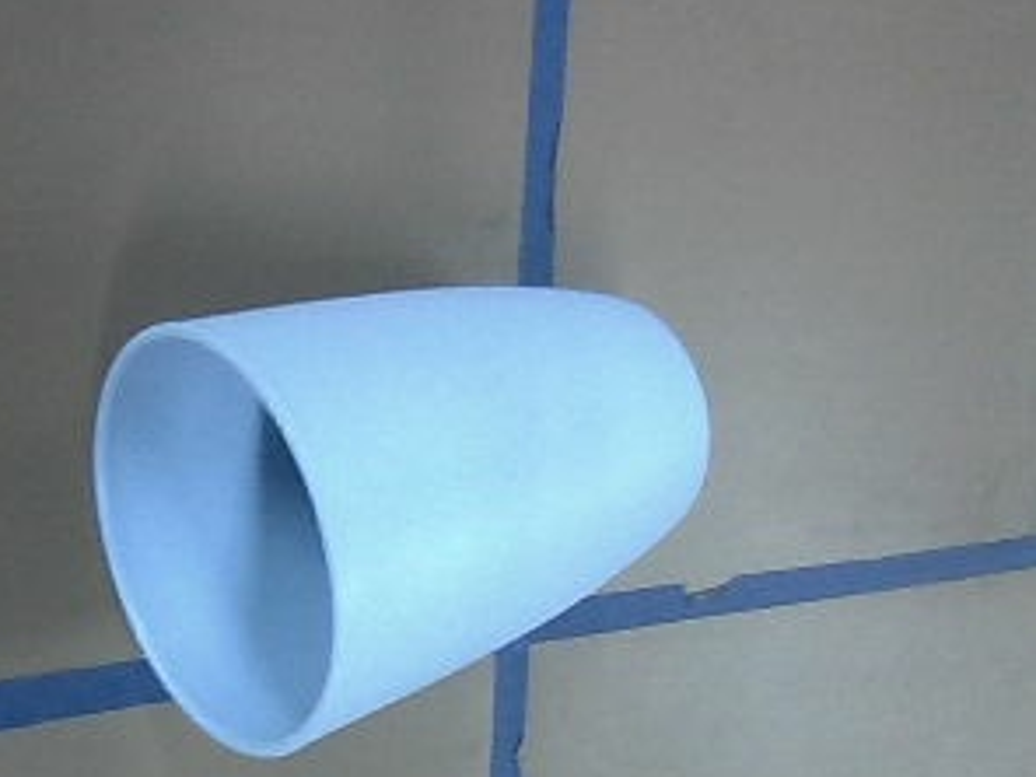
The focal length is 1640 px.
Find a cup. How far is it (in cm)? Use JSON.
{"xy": [362, 488], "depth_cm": 26.7}
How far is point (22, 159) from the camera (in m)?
0.301
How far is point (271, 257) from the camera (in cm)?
33.3
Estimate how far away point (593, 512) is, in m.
0.310
